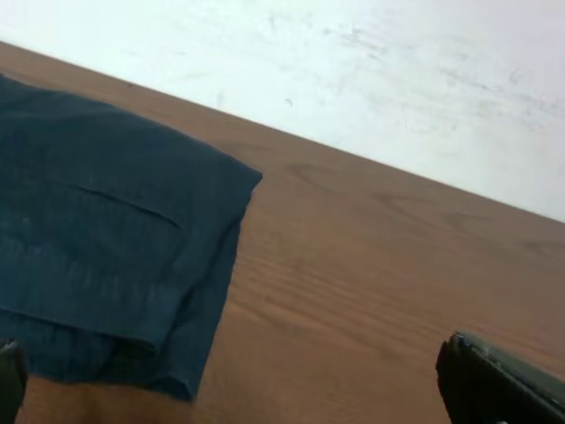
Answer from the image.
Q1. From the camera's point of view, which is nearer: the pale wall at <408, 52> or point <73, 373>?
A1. point <73, 373>

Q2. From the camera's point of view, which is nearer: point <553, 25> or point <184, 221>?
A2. point <184, 221>

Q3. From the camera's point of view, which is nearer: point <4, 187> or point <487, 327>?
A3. point <4, 187>

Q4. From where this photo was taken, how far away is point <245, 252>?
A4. roughly 37.4 centimeters

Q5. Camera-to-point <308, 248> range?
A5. roughly 41.0 centimeters

